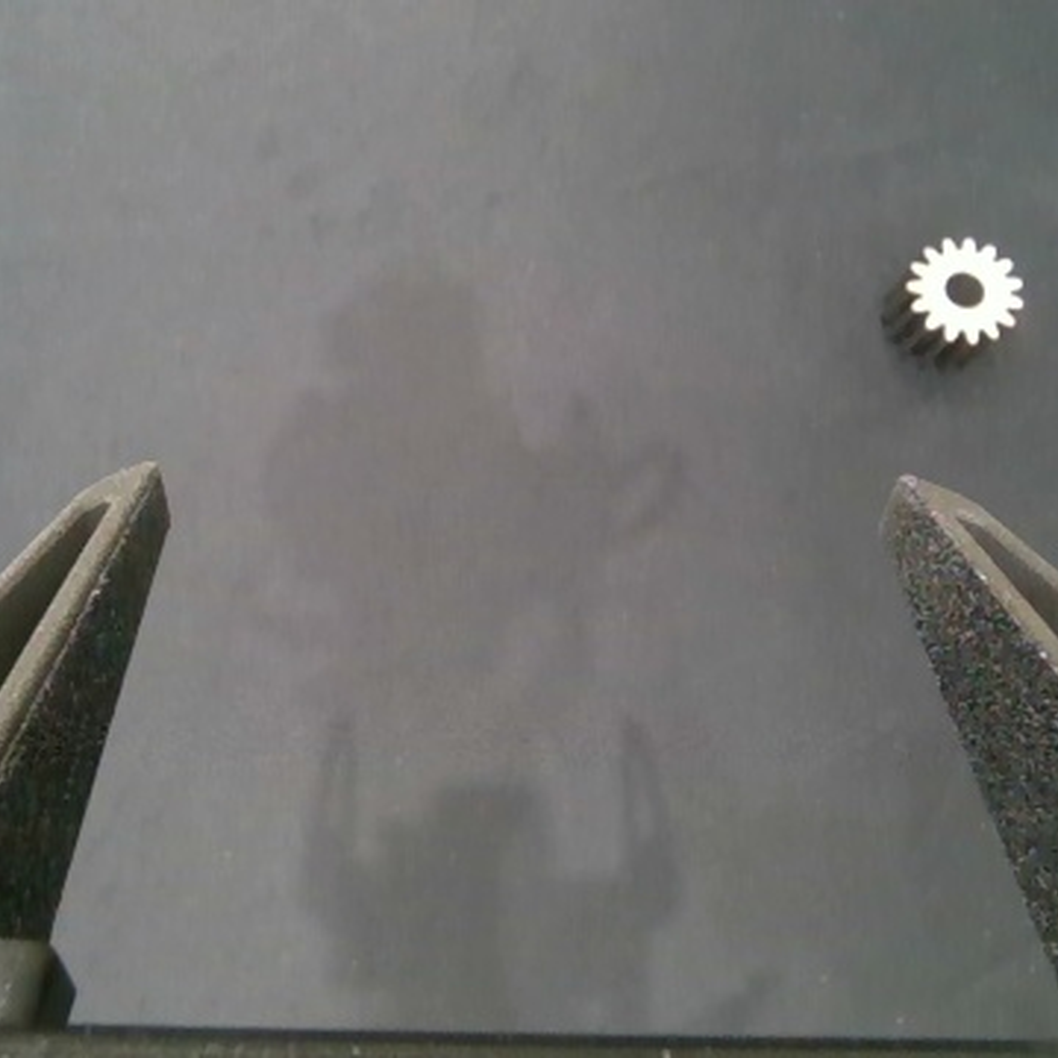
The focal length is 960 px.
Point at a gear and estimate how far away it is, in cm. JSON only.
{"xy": [953, 307], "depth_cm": 34.9}
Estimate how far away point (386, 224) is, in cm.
38.9
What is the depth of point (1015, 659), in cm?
9.6
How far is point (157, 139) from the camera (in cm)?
39.9
